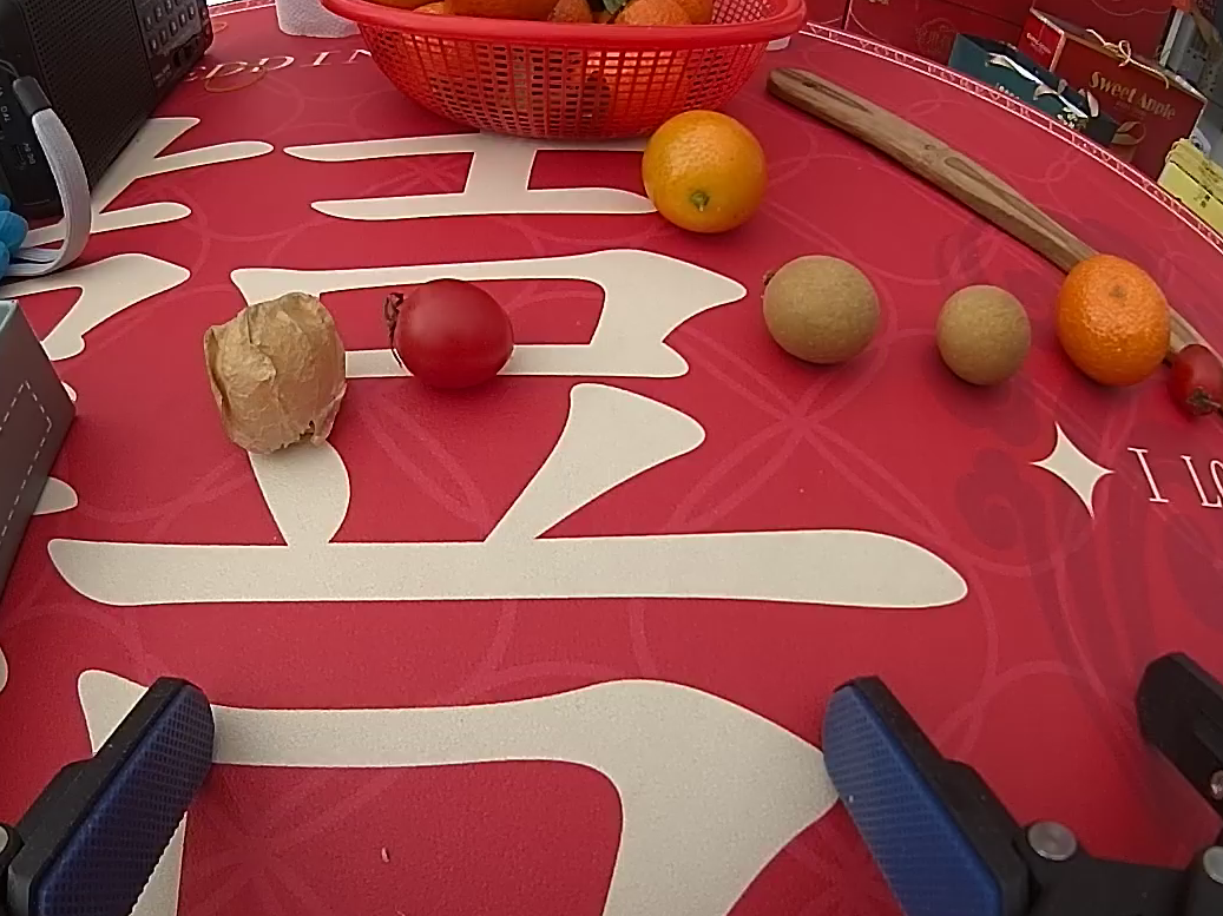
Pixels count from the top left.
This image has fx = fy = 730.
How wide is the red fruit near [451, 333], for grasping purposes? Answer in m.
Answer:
0.02 meters
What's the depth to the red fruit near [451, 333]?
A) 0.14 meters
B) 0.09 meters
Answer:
A)
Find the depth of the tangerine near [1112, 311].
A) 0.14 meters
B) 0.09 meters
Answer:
A)
